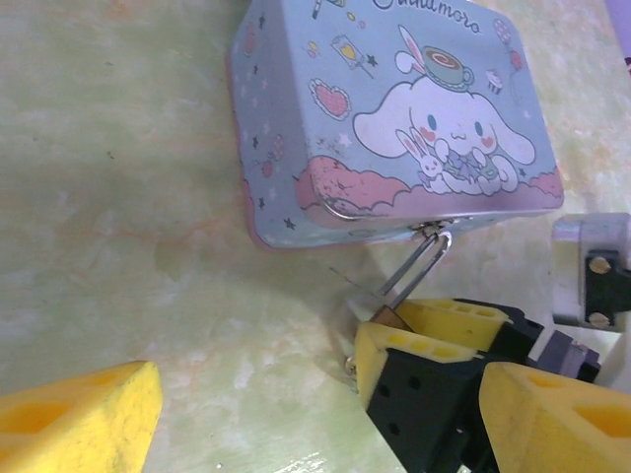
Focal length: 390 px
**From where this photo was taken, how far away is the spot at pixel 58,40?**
Approximately 18.0 cm.

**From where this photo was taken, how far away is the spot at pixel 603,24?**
Approximately 54.8 cm.

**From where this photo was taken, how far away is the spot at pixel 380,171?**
Approximately 15.9 cm.

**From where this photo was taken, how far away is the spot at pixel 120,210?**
Approximately 17.6 cm.

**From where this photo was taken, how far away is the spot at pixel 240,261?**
Approximately 19.9 cm.

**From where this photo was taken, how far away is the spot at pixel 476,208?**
Approximately 18.5 cm.

